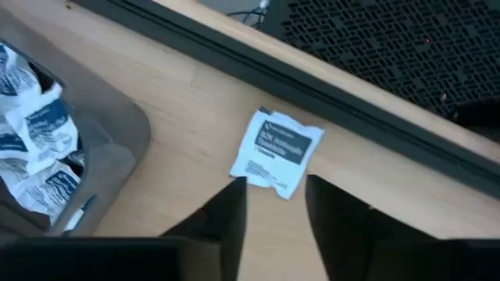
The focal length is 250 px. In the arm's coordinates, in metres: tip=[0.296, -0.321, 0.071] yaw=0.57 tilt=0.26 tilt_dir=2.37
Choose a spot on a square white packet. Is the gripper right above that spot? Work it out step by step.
Square white packet: pixel (280, 141)
Going straight down, the gripper lands at: (273, 158)
Gap right in the picture ≈ 0.005 m
Gap up in the picture ≈ 0.011 m
Picture right, in the arm's axes = (cos(yaw), sin(yaw)) = (cos(0.57), sin(0.57)) = (0.842, 0.540)
Picture up, in the arm's axes = (-sin(yaw), cos(yaw)) = (-0.540, 0.842)
Move = gap right · picture right + gap up · picture up = 0.005 · (0.842, 0.540) + 0.011 · (-0.540, 0.842) = (-0.002, 0.012) m
New position = tip + move = (0.296, -0.321) + (-0.002, 0.012) = (0.294, -0.309) m
Length of the move = √((-0.002)² + 0.012²) = 0.012 m
Lined up (within 0.02 m)? 0.012 < 0.02, so yes
